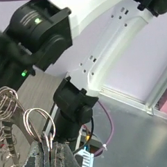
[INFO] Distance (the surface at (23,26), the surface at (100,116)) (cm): 47
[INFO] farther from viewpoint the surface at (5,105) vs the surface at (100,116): surface at (100,116)
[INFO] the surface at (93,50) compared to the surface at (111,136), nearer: surface at (93,50)
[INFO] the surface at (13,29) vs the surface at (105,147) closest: surface at (13,29)
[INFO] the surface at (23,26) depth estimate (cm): 37
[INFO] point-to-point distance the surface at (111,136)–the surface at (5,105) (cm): 58
